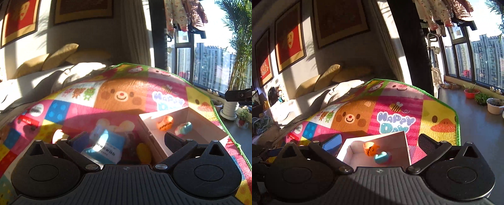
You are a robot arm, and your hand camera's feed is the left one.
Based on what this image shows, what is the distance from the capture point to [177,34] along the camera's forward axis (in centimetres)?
251.7

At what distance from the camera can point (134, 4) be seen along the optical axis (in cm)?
68.9

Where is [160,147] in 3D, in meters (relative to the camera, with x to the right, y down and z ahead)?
(0.067, 0.085, 0.215)

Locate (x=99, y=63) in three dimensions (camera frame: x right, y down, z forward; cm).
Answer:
(-21.2, -31.6, 87.5)

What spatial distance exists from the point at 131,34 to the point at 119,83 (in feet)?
2.096

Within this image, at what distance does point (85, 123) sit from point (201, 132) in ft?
1.308

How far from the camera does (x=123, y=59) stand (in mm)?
1092

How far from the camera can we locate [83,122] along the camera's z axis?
408 millimetres

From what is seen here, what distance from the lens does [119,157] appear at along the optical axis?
0.244 meters

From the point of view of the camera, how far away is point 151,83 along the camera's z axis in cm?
49.7

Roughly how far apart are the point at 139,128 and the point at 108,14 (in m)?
1.256

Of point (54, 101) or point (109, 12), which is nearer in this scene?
point (54, 101)

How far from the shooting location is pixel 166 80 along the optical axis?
52.1cm

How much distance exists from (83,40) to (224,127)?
4.366ft

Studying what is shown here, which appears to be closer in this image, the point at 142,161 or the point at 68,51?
the point at 142,161

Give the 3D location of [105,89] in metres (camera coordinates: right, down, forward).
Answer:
(-0.086, -0.058, 0.468)

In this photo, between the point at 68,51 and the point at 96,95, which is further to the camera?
the point at 68,51

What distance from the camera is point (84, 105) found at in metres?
0.435

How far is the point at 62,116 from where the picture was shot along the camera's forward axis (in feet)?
1.332

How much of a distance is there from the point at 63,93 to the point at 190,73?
2.829m

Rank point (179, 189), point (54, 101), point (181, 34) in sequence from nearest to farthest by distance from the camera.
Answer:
point (179, 189)
point (54, 101)
point (181, 34)

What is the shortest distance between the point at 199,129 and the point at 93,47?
3.768 feet

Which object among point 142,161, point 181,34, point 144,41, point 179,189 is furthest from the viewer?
point 181,34
